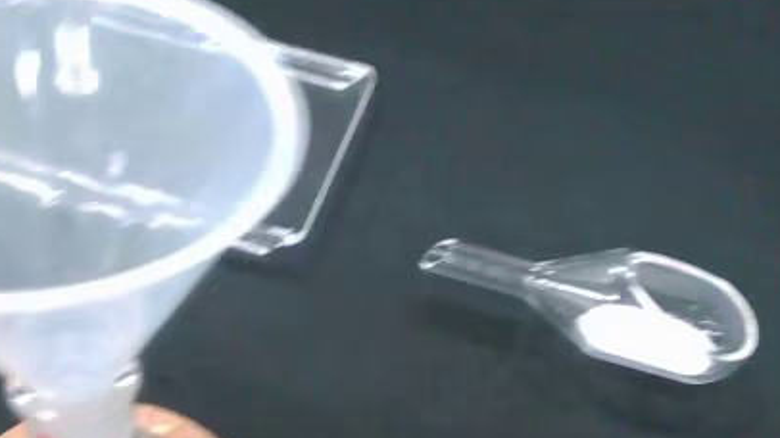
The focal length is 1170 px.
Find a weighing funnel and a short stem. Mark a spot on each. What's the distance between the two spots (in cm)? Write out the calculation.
Weighing funnel: pixel (606, 306), depth ≈ 37.4 cm
Short stem: pixel (469, 266), depth ≈ 38.9 cm
Offset in the image plane ≈ 4.4 cm
Depth offset = 38.9 - 37.4 = 1.5 cm
Straight-line distance = √(offset in the image plane² + depth offset²) = √(4.4² + 1.5²) = 4.6 cm
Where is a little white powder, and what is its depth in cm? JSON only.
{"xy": [633, 333], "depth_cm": 37.2}
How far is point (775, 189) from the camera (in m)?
0.429
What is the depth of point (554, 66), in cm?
46.1
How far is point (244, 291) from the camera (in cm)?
38.1
